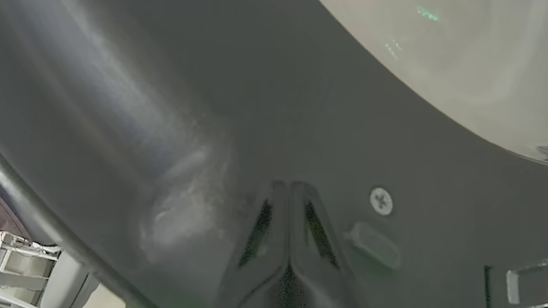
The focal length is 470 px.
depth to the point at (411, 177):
0.144 m.
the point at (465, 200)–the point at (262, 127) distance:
0.071 m.
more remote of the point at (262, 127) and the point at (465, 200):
The point at (465, 200).
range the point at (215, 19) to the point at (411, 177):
0.073 m.
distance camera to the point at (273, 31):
0.136 m.
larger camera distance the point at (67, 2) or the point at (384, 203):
The point at (384, 203).
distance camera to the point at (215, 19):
0.128 m.
